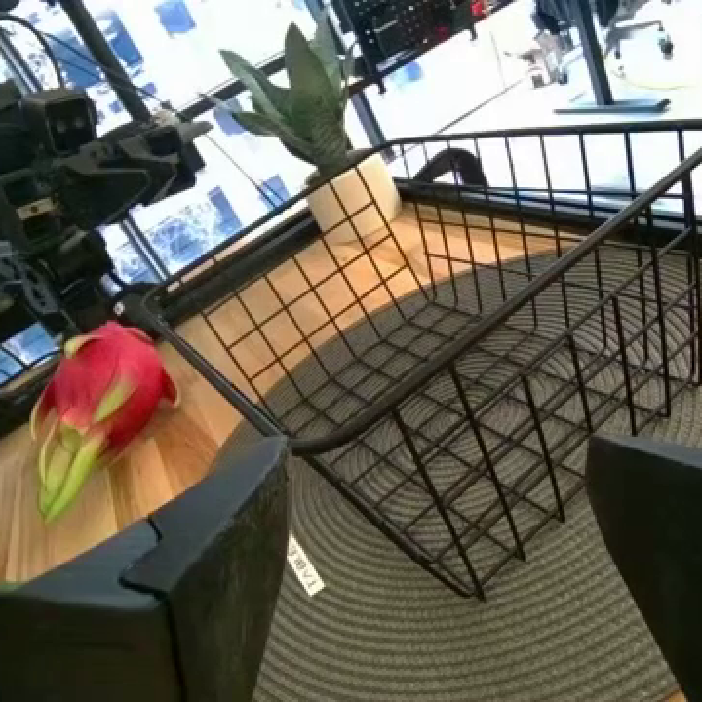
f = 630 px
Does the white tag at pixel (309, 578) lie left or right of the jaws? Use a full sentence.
Compared with the jaws, the white tag at pixel (309, 578) is off to the left.
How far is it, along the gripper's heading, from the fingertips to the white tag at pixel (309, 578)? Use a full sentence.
The forward offset of the white tag at pixel (309, 578) from the gripper's fingertips along the approach axis is 0.172 m.
